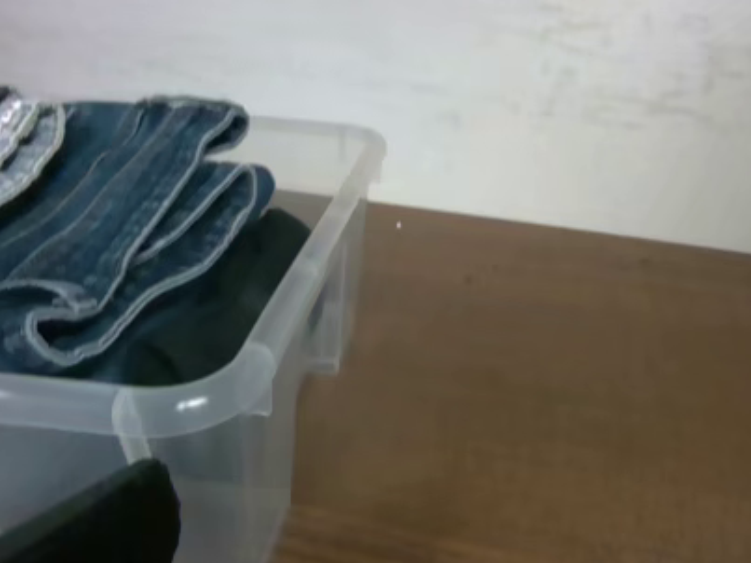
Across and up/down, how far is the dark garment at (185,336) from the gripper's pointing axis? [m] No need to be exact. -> Move the gripper 0.12 m to the left and 0.06 m down.
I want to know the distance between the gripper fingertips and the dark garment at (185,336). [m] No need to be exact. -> About 0.19 m from the dark garment at (185,336).
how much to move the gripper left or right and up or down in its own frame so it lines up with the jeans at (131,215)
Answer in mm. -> To center the jeans at (131,215) on the tool axis, the gripper moves 155 mm to the left and 21 mm down.
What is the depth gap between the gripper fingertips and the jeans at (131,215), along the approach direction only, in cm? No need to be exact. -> 19 cm forward.
